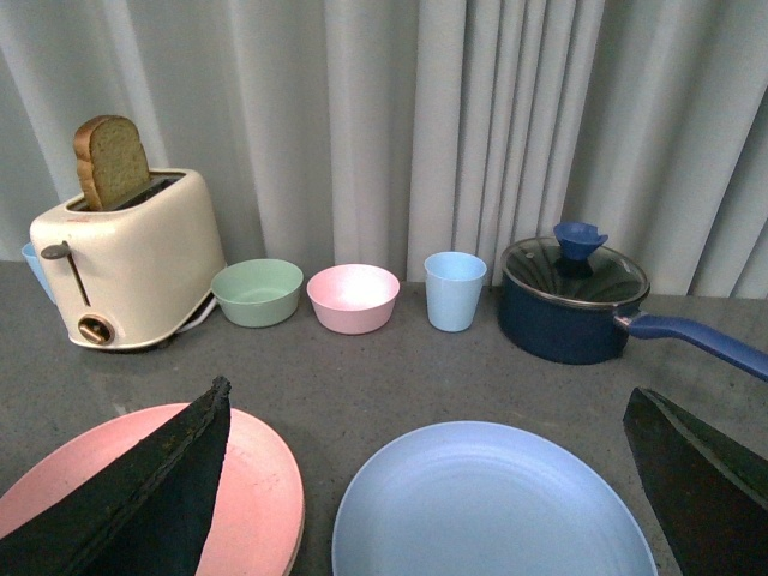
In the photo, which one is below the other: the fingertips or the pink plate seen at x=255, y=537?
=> In the photo, the pink plate seen at x=255, y=537 is below the fingertips.
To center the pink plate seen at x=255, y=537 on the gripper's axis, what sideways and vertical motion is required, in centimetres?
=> Go 10.5 cm left and 26.3 cm down.
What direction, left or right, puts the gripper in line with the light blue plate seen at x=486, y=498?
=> Should be right.
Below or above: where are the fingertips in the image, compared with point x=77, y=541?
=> In the image, the fingertips are above point x=77, y=541.
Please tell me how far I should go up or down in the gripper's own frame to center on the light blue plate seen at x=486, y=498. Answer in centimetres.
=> You'd move 26.9 cm down.
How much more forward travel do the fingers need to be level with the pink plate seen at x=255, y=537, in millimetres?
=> 139 mm ahead.
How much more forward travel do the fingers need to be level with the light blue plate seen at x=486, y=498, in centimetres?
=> Approximately 17.7 cm.
